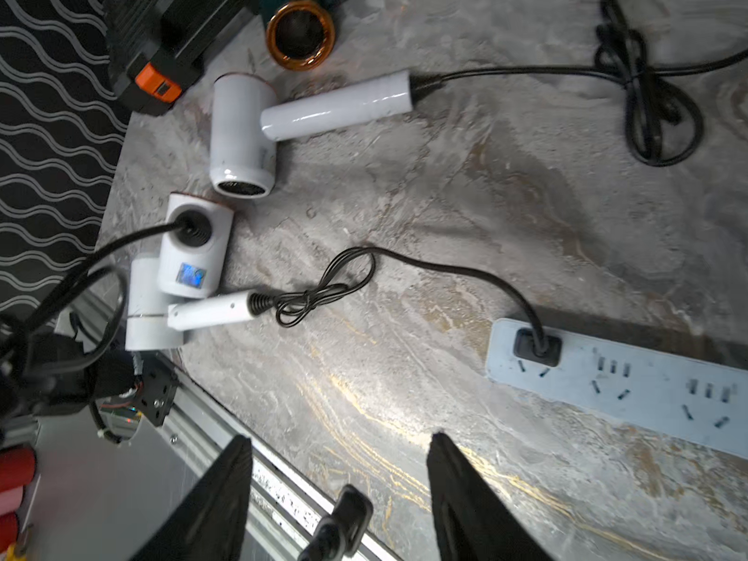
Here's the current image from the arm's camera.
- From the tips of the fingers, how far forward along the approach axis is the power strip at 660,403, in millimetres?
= 74
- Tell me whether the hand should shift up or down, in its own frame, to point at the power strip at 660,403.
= down
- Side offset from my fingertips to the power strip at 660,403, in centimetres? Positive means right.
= 18.8
